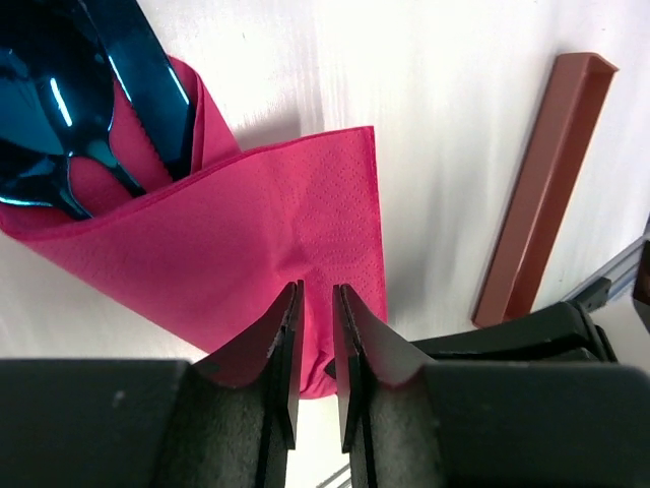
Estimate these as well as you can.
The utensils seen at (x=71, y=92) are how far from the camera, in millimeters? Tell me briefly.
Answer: Roughly 112 mm.
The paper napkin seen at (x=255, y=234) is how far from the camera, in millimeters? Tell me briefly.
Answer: Roughly 159 mm.
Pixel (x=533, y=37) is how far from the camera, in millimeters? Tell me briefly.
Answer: Roughly 242 mm.
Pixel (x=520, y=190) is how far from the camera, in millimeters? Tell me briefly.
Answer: Roughly 284 mm.
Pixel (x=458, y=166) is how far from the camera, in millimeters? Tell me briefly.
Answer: Roughly 241 mm.
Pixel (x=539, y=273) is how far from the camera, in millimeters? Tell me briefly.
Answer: Roughly 312 mm.
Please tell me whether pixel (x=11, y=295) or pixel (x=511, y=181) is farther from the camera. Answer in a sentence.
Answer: Pixel (x=511, y=181), it's more distant.
